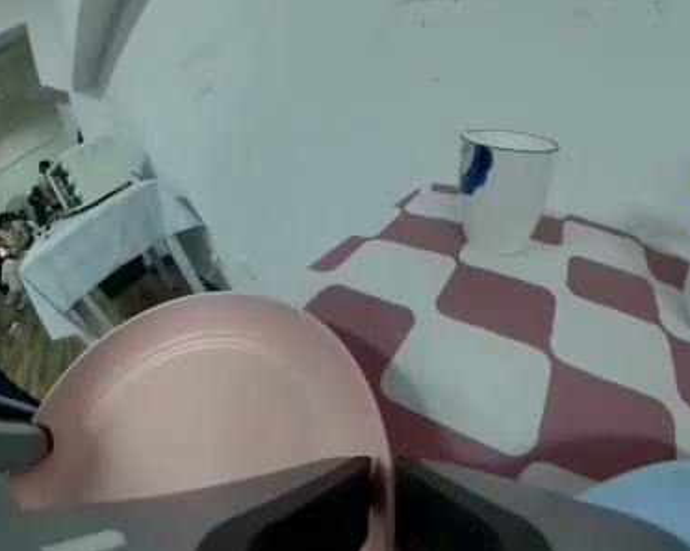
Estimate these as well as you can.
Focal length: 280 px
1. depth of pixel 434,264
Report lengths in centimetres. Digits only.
22.4
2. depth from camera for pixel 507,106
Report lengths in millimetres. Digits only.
256
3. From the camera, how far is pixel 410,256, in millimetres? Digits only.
237
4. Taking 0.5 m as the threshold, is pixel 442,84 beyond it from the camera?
No
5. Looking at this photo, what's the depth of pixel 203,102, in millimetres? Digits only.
659
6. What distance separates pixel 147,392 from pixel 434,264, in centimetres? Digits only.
23.5
